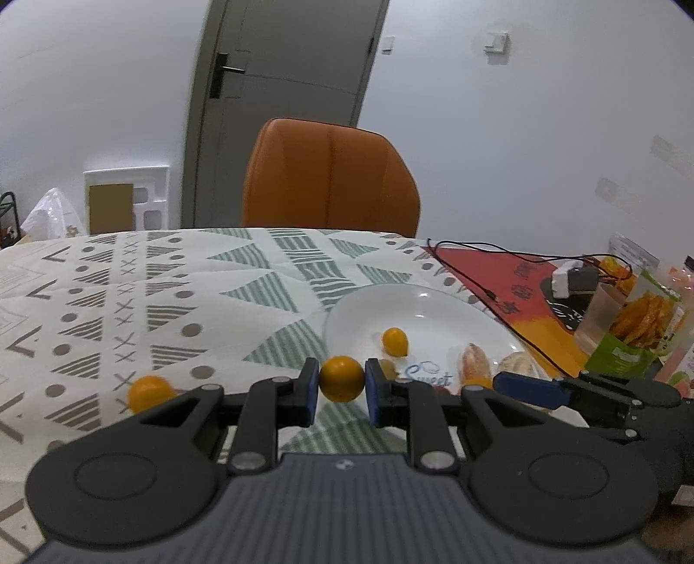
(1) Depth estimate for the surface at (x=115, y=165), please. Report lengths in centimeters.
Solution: 119.0cm
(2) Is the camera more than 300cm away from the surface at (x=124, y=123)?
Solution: no
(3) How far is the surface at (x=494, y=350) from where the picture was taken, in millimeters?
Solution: 307mm
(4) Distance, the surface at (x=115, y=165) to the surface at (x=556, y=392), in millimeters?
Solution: 1741mm
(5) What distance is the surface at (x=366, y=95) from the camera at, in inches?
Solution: 60.2in
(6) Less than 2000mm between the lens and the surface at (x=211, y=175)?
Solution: yes
